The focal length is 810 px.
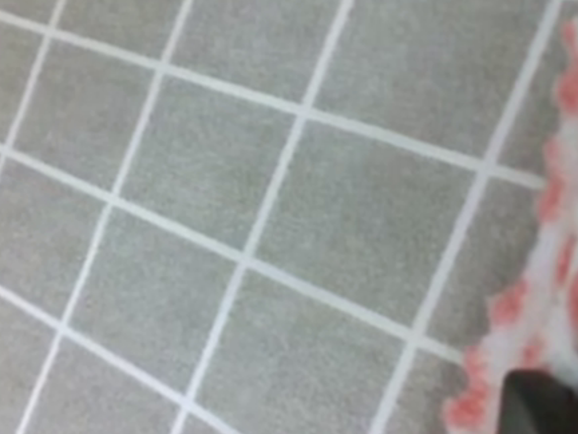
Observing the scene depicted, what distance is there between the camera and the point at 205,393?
204 mm

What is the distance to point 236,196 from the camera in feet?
0.699

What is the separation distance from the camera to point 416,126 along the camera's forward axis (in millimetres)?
195

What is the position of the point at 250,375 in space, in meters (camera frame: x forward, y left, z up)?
(0.198, 0.009, -0.039)

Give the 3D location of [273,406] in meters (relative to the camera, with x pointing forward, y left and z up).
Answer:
(0.192, 0.004, -0.045)

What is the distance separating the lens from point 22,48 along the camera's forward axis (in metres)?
0.256

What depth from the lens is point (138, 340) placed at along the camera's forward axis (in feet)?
0.712

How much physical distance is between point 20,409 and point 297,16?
135 millimetres

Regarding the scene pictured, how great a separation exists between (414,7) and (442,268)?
2.54 inches

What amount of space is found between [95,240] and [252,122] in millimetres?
57

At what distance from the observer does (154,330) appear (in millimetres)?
215

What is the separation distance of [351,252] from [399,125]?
0.032 meters

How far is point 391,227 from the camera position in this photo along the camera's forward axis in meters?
0.191

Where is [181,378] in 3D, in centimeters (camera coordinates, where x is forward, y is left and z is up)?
(20.9, 2.8, -4.2)

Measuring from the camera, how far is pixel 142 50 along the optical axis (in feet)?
0.771

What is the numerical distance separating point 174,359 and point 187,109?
6.8 centimetres

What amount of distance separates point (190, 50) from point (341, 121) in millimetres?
52

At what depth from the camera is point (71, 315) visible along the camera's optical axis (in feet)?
0.751
